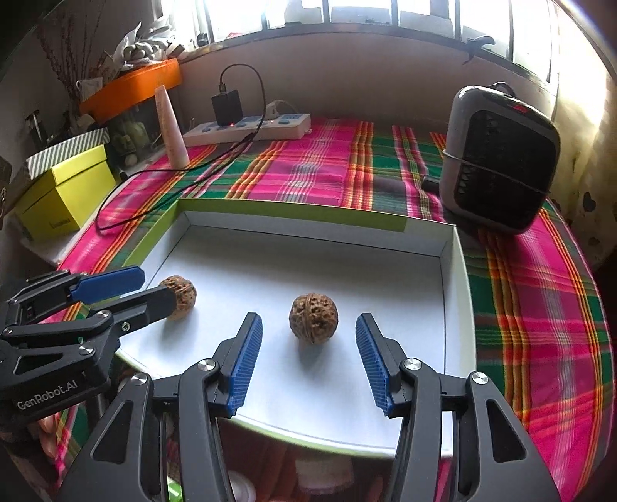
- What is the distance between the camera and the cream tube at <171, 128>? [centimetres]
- Looks like 27.9 cm.
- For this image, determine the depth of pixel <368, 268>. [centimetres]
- 17.0 cm, roughly.
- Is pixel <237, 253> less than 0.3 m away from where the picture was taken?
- yes
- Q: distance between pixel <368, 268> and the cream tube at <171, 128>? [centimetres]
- Straight line: 34.3 cm.
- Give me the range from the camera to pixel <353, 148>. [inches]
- Around 12.3 in.
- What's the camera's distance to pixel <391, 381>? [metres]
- Somewhere near 0.069 m.
